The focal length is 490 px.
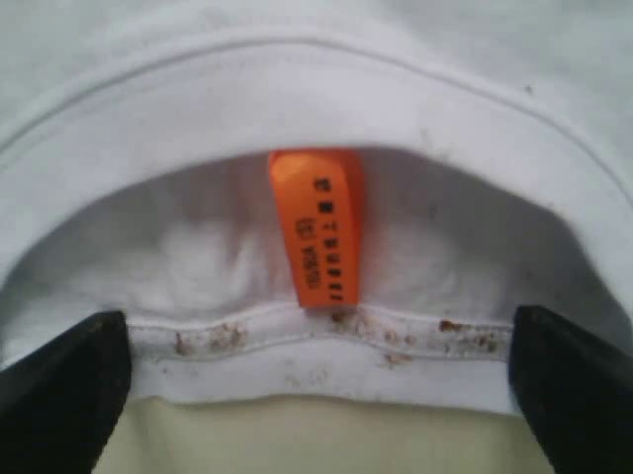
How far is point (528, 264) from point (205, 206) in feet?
0.25

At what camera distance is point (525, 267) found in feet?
0.37

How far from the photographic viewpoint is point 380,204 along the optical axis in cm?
10.9

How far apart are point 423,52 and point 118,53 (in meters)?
0.06

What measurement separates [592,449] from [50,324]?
12.0cm

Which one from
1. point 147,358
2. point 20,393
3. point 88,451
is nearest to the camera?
point 20,393

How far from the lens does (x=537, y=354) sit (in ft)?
0.35

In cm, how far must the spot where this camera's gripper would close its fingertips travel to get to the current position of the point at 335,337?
0.5

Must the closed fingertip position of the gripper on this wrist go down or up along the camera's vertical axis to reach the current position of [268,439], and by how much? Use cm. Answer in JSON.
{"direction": "down", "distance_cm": 3.1}

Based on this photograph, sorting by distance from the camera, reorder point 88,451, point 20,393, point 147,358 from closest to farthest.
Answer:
point 20,393, point 88,451, point 147,358

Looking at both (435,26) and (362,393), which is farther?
(362,393)

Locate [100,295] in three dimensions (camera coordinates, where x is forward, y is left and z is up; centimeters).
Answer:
(11.8, 5.2, -1.9)

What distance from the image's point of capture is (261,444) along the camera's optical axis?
0.14 metres

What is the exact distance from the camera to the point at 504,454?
14.1cm

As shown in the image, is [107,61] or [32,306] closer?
[107,61]

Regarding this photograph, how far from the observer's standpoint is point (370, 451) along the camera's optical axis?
14.0 centimetres

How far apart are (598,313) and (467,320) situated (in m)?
0.03

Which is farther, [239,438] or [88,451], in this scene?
[239,438]

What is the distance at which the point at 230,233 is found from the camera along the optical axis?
0.368 feet

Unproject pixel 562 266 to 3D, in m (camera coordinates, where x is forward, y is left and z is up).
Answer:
(0.111, -0.056, -0.011)

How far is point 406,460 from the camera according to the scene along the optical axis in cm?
14.1

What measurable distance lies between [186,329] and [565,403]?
85 millimetres

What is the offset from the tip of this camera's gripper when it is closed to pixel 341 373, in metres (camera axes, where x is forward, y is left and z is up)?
(0.005, -0.005, -0.009)

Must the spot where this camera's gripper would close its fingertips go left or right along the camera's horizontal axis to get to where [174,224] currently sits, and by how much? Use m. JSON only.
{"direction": "left", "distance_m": 0.034}

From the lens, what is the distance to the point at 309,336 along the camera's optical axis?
12.3 centimetres

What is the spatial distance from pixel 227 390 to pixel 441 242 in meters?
0.07

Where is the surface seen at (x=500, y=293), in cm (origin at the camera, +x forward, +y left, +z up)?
(11.6, -4.4, -1.9)
